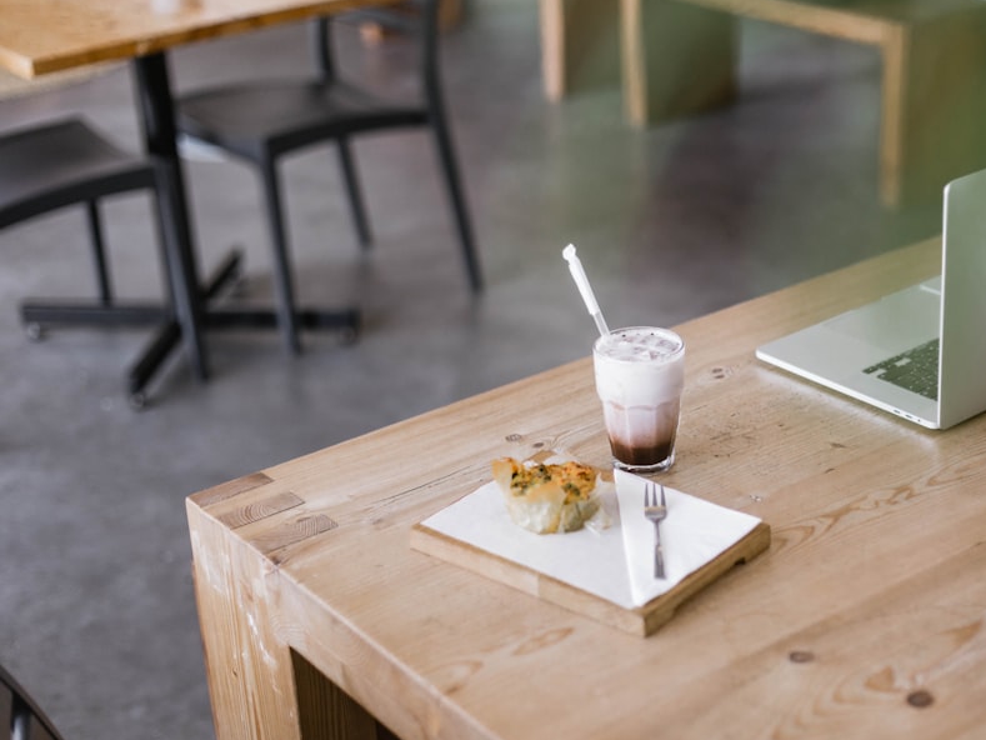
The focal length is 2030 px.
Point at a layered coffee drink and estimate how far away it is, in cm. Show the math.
Location: (640, 395)
Edges: (637, 328), (644, 473)
Apparent size = sqrt((644 - 637)**2 + (473 - 328)**2) = 145 px
Actual size ~ 12.4 cm
Distance = focal length * actual size / apparent size = 2030 * 12.4 / 145 = 173.6 cm
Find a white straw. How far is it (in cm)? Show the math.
Location: (584, 288)
Edges: (567, 245), (605, 334)
Apparent size = sqrt((605 - 567)**2 + (334 - 245)**2) = 97 px
Actual size ~ 8.3 cm
Distance = focal length * actual size / apparent size = 2030 * 8.3 / 97 = 173.7 cm
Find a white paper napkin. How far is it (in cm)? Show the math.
Location: (605, 549)
Edges: (423, 524), (745, 534)
Apparent size = sqrt((745 - 423)**2 + (534 - 524)**2) = 322 px
Actual size ~ 25.9 cm
Distance = focal length * actual size / apparent size = 2030 * 25.9 / 322 = 163.3 cm
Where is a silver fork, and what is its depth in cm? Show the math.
Location: (655, 518)
Edges: (649, 480), (660, 578)
Apparent size = sqrt((660 - 649)**2 + (578 - 480)**2) = 99 px
Actual size ~ 8.1 cm
Distance = focal length * actual size / apparent size = 2030 * 8.1 / 99 = 166.1 cm
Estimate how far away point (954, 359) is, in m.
1.78
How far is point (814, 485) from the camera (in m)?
1.74
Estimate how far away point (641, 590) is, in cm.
155.9
